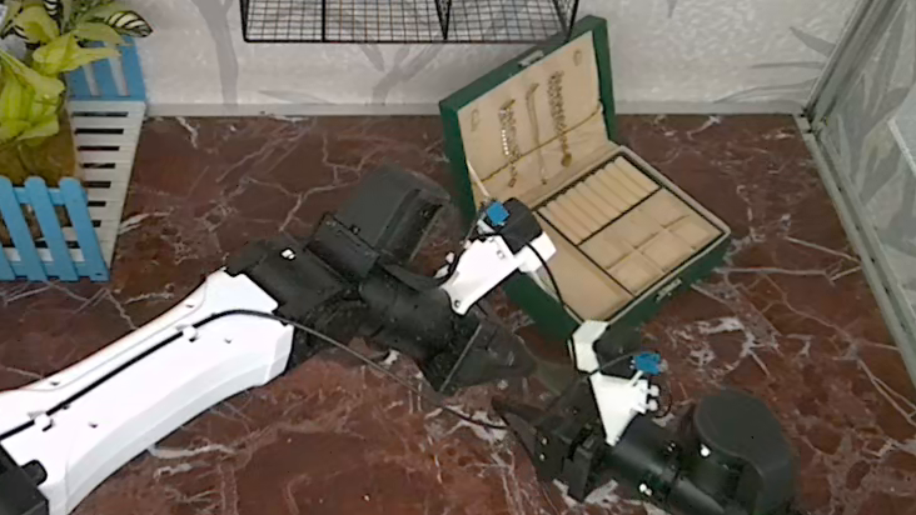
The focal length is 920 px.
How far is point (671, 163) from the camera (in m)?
1.180
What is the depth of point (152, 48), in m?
1.192
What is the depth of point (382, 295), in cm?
66.3
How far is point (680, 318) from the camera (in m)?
1.026
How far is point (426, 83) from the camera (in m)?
1.250
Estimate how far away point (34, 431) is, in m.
0.465
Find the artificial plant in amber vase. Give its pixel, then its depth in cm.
(13, 63), 90.4 cm
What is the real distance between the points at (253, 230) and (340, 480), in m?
0.331
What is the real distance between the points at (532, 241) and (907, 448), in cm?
54.1
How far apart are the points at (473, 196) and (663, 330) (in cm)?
25.9
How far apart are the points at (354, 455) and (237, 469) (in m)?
0.118
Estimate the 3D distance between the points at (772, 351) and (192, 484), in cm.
63.5
